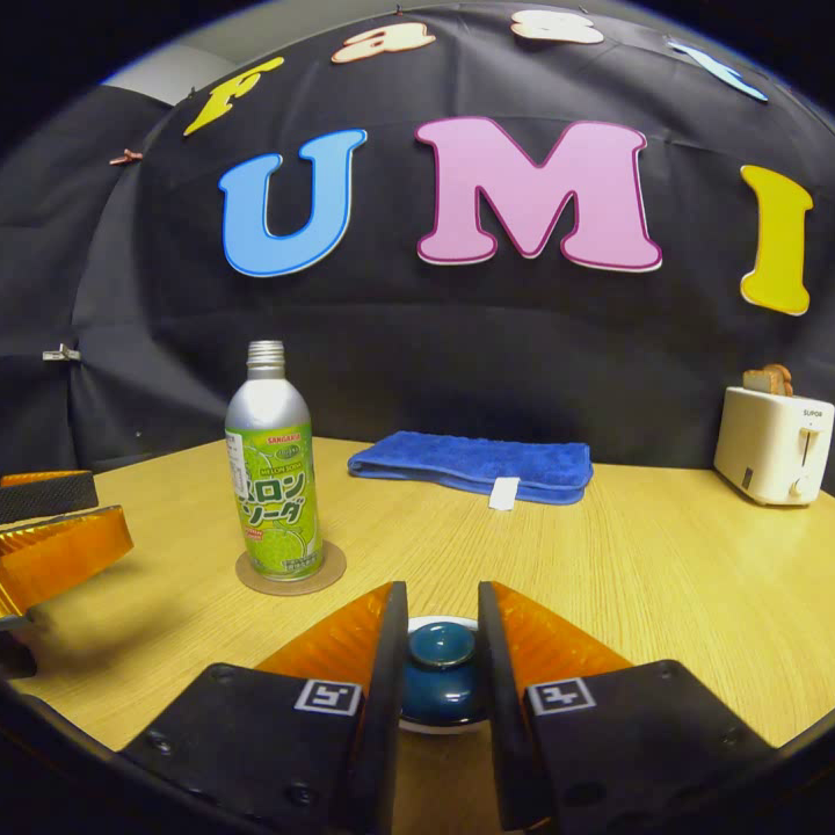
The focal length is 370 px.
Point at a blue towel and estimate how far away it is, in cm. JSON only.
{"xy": [457, 462], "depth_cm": 58.2}
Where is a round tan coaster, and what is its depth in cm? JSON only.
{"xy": [277, 587], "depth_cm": 25.4}
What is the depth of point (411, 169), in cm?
47.2
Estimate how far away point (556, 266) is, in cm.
50.1
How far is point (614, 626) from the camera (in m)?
0.209
